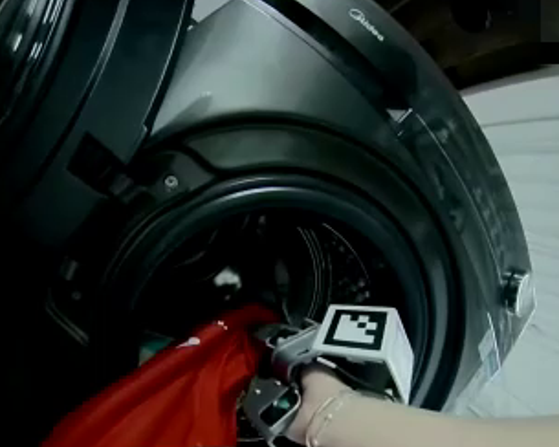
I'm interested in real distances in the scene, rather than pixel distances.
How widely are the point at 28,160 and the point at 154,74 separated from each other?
9.0cm

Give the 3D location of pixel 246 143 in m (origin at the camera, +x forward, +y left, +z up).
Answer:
(0.243, 0.026, 0.068)

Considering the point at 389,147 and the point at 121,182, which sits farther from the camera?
the point at 389,147

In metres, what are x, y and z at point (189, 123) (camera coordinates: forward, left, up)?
(0.224, 0.069, 0.084)

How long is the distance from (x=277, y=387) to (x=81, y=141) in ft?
0.80

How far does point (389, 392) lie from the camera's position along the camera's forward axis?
0.21 metres

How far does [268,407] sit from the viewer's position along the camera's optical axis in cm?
20.9

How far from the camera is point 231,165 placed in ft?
0.80

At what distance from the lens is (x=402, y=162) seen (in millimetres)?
281

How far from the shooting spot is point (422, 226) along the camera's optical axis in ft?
0.97

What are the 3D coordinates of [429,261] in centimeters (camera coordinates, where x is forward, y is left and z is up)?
(30.3, -16.5, -3.3)

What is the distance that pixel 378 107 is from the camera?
278mm

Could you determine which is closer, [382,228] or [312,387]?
[312,387]

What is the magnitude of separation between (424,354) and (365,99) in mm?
285

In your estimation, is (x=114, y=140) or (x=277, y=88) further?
(x=277, y=88)

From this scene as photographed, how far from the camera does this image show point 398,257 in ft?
0.96

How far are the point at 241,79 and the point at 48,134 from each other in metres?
0.16

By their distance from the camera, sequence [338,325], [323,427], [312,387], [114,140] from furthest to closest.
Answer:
[338,325] → [312,387] → [323,427] → [114,140]

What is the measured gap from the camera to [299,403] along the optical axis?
20.9 centimetres

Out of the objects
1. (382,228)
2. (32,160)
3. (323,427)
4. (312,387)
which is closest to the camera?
(32,160)

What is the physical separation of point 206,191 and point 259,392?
19.0cm

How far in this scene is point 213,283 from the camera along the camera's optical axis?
0.70m

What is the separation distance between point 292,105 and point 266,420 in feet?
0.91
